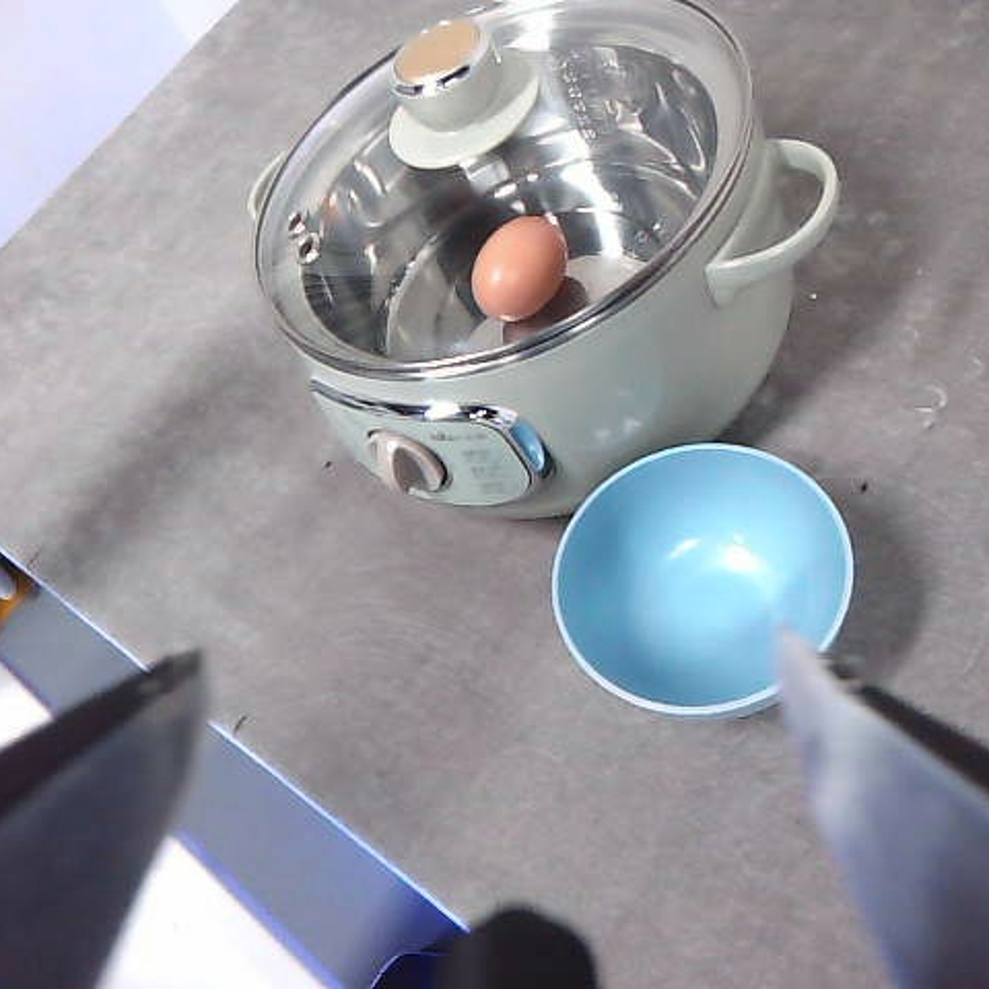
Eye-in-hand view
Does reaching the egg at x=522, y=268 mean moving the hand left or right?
For the egg at x=522, y=268, it's right.
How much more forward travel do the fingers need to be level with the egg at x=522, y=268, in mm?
About 349 millimeters along the axis.
